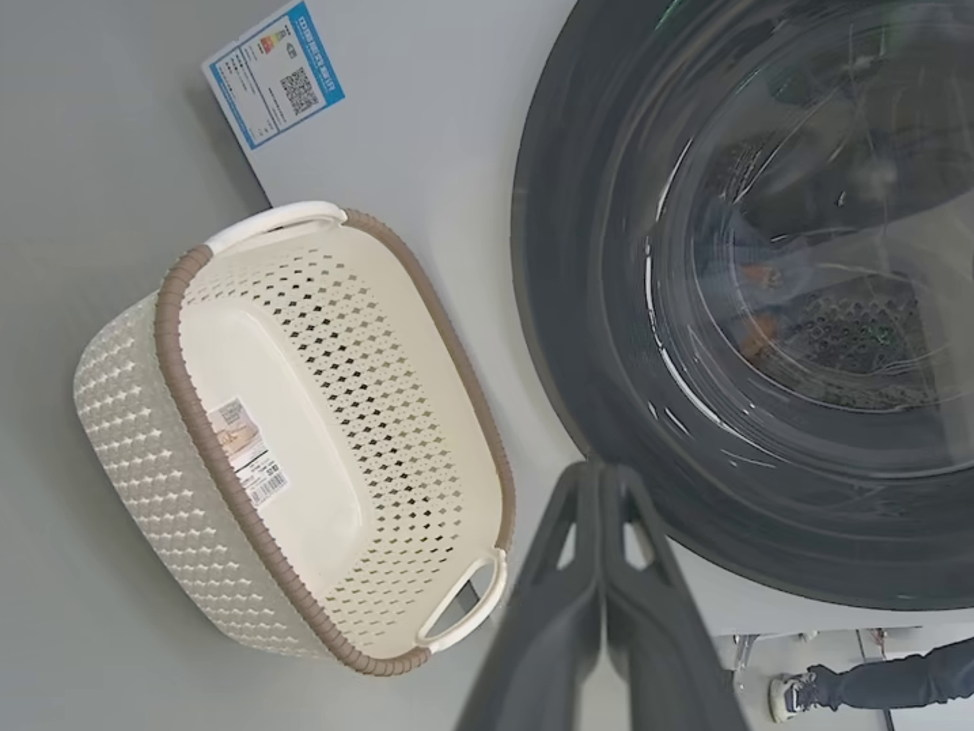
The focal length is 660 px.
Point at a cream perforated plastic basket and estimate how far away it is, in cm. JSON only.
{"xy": [276, 386], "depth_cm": 48.9}
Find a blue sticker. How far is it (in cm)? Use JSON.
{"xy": [276, 76], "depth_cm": 43.4}
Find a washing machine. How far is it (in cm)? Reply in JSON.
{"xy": [909, 192], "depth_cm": 37.5}
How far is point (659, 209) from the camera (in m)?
0.409
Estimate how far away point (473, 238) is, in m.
0.450
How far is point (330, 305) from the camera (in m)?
0.486
